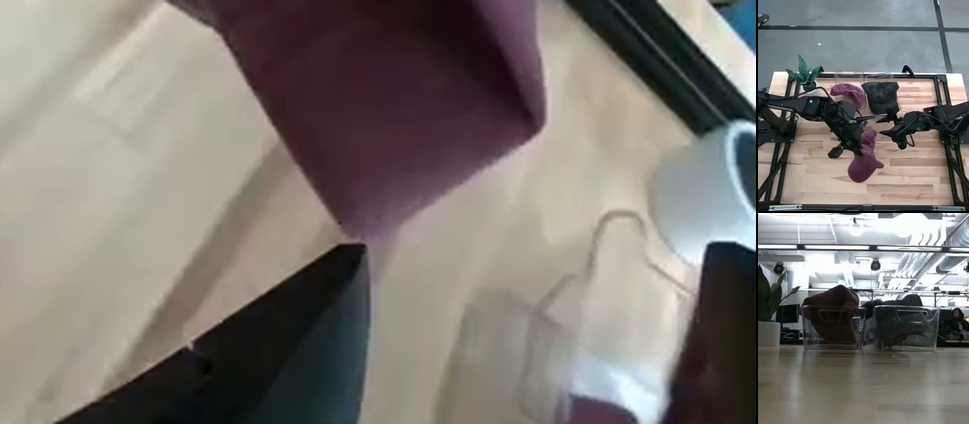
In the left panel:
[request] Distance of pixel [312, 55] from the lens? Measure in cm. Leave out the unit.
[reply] 10.5
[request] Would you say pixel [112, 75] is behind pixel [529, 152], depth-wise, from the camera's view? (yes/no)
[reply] No.
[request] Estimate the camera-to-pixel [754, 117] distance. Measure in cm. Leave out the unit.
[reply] 70.6
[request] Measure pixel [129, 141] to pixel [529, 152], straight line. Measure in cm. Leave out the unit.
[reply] 26.8
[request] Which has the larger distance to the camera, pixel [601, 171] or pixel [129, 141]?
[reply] pixel [601, 171]
